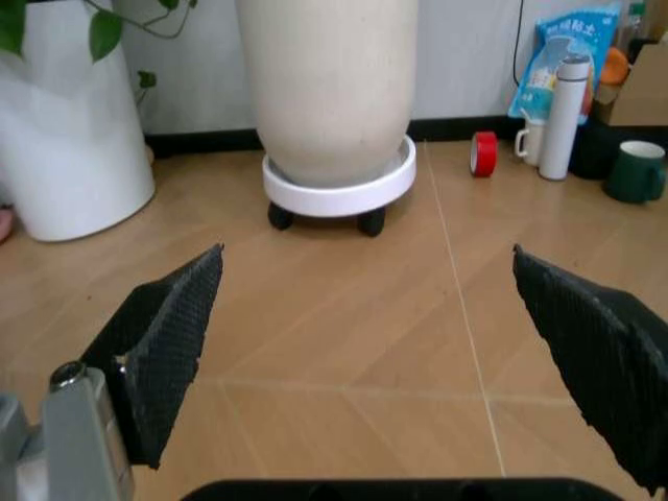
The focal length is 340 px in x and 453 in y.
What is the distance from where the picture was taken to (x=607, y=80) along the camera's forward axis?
86.1 centimetres

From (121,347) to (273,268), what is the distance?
644mm

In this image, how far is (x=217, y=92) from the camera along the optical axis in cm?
118.3

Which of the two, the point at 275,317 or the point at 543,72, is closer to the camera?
the point at 275,317

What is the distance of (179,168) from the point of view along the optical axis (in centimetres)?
116.3

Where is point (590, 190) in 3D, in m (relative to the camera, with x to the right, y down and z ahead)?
(0.656, -0.119, 0.838)

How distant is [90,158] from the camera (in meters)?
0.831

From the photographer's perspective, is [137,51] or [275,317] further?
[137,51]

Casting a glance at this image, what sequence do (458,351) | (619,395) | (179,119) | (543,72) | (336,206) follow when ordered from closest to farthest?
(619,395)
(458,351)
(336,206)
(543,72)
(179,119)

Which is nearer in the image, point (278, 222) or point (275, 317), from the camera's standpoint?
point (275, 317)

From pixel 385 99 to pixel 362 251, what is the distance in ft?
0.781

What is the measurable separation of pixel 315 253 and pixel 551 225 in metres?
0.531

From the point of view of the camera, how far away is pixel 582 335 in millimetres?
90

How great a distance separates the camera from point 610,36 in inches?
33.53

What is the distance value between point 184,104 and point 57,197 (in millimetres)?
509

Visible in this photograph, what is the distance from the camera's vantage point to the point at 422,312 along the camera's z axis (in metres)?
0.595

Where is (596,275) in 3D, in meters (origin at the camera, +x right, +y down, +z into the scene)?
(0.504, 0.031, 0.629)

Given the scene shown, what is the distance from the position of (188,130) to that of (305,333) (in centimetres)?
93.1

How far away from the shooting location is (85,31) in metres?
0.751

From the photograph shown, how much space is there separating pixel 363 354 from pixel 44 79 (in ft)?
2.670

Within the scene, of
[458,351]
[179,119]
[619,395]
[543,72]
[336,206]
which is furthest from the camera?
[179,119]

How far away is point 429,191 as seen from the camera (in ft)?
2.938

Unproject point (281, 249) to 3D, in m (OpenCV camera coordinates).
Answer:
(-0.111, -0.006, 0.764)
